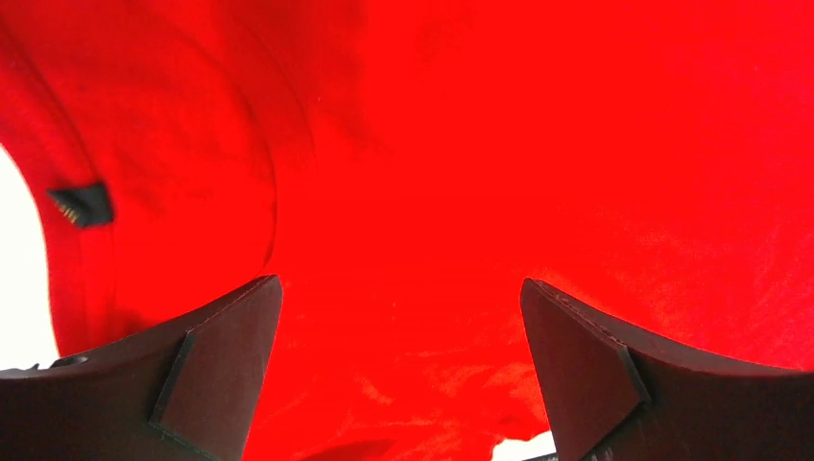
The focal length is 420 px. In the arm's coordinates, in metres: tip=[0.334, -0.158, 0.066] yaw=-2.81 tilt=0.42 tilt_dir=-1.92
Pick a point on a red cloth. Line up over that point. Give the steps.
Red cloth: at (453, 146)
Going straight down, the gripper lands at: (369, 213)
Error right in the picture ≈ 0.040 m
Error up in the picture ≈ 0.030 m
Picture right, in the arm's axes = (cos(yaw), sin(yaw)) = (cos(-2.81), sin(-2.81)) = (-0.946, -0.326)
Picture up, in the arm's axes = (-sin(yaw), cos(yaw)) = (0.326, -0.946)
Move = error right · picture right + error up · picture up = 0.040 · (-0.946, -0.326) + 0.030 · (0.326, -0.946) = (-0.028, -0.041) m
New position = tip + move = (0.334, -0.158) + (-0.028, -0.041) = (0.306, -0.199) m
Length of the move = √((-0.028)² + (-0.041)²) = 0.050 m
Lined up before moving (within 0.02 m)? 0.050 ≥ 0.02, so no
